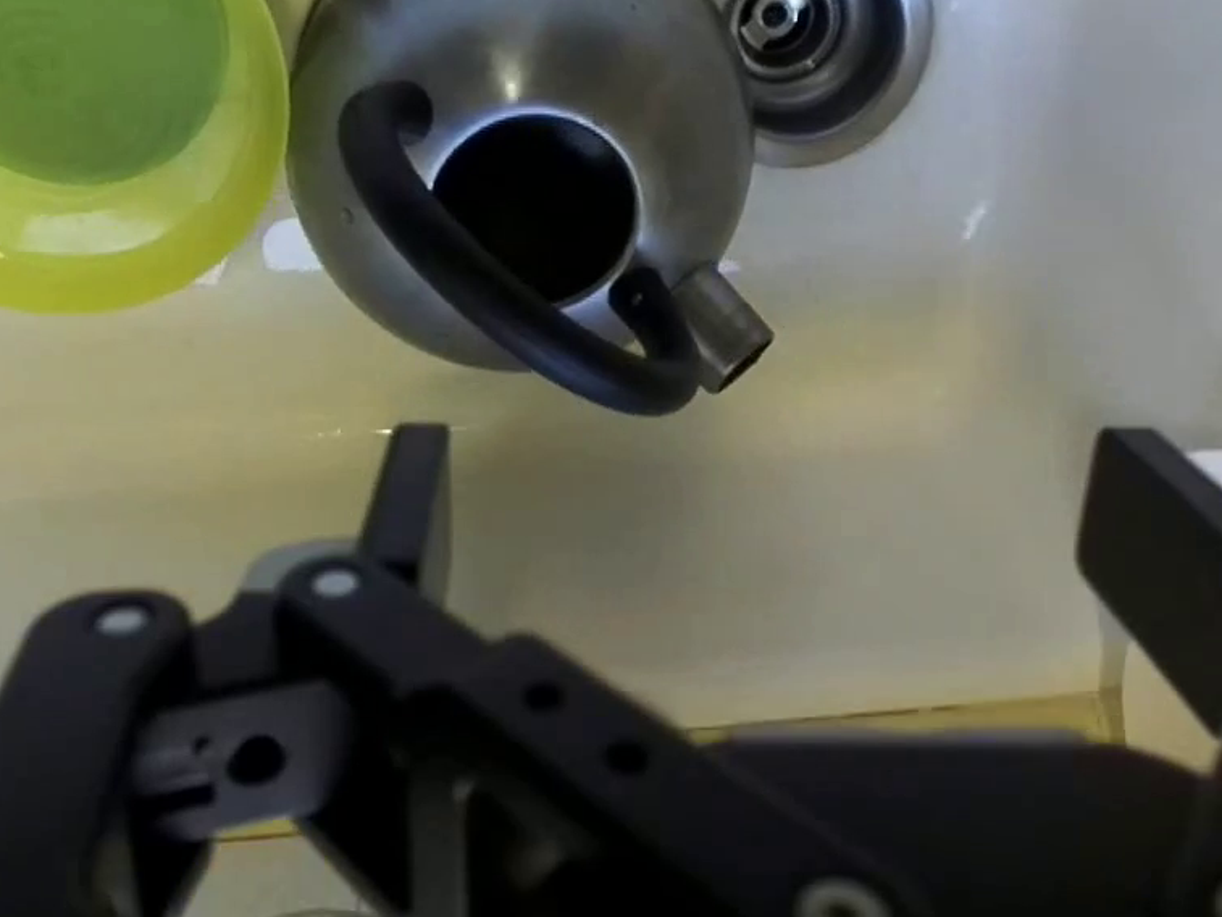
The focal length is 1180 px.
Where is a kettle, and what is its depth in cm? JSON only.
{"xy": [520, 150], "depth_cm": 41.1}
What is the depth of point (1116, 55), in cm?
48.9
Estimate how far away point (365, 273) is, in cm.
43.7
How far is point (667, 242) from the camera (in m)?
0.433
